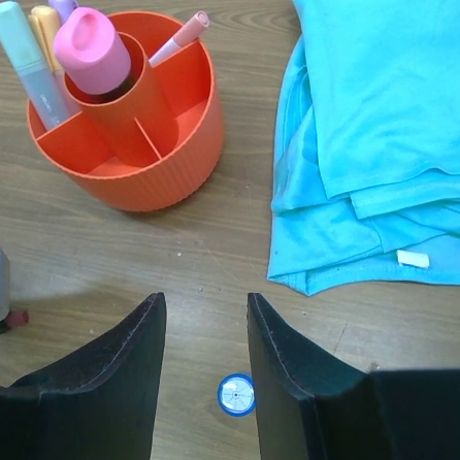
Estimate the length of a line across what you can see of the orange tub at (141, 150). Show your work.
True size ~ 14.4 cm
Edges: (78, 183), (204, 47)
Size in pixels = sqrt((204 - 78)**2 + (183 - 47)**2) = 185 px
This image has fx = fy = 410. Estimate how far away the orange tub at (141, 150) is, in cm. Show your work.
Depth = focal length * true size / size in pixels = 410 * 14.4 / 185 = 31.9 cm
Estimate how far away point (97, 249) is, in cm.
37.9
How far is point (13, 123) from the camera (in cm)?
43.4
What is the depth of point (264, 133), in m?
0.386
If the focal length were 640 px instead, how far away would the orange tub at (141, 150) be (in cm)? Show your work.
Depth = focal length * true size / size in pixels = 640 * 14.4 / 185 = 49.8 cm
